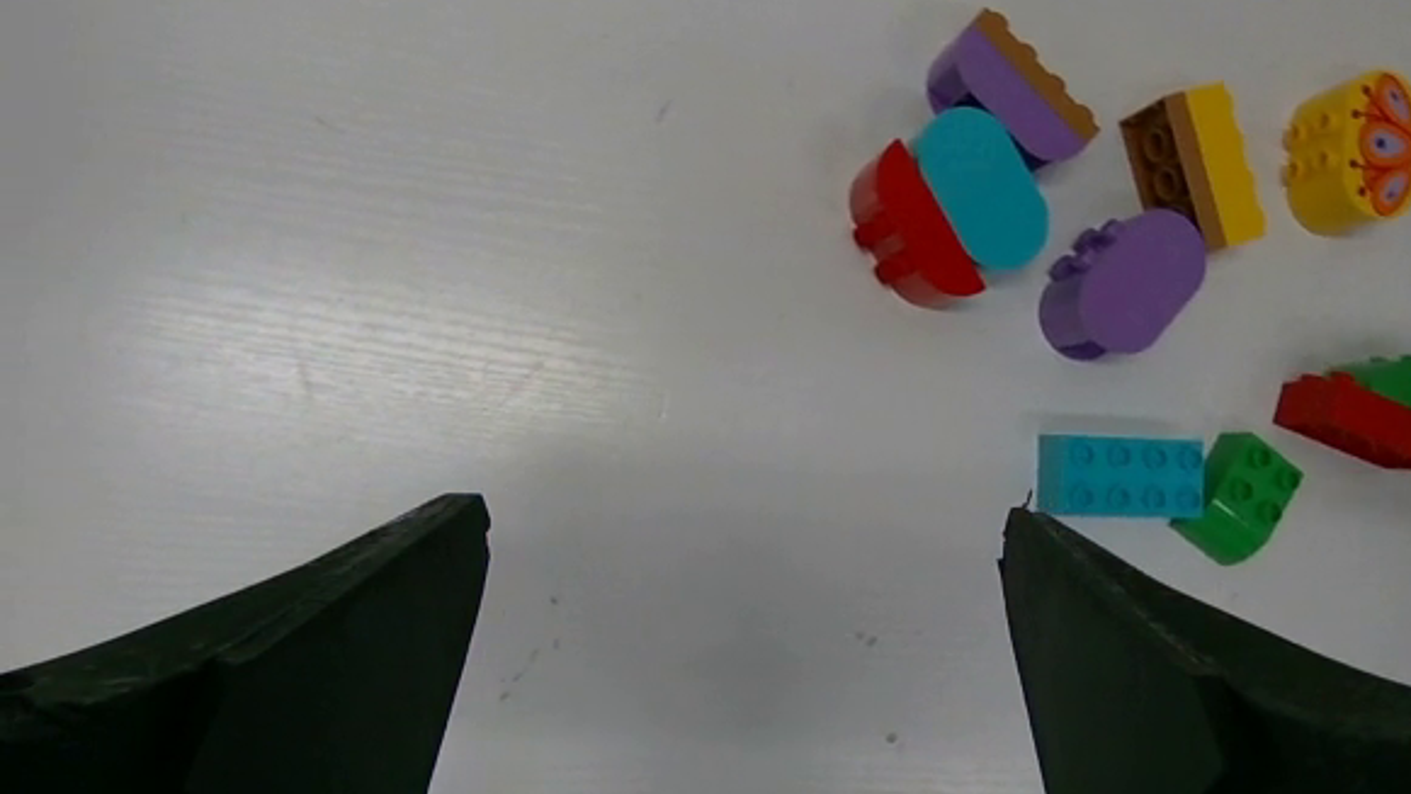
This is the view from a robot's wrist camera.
> Would a 2 cm slot accommodate the cyan rectangular studded brick at <1086, 472> widthwise? Yes or no?
No
> How far does the cyan rectangular studded brick at <1086, 472> extend at its longest?
6.7 cm
> How far off is the green brick at <1249, 481> from whoever took this picture?
38.2 cm
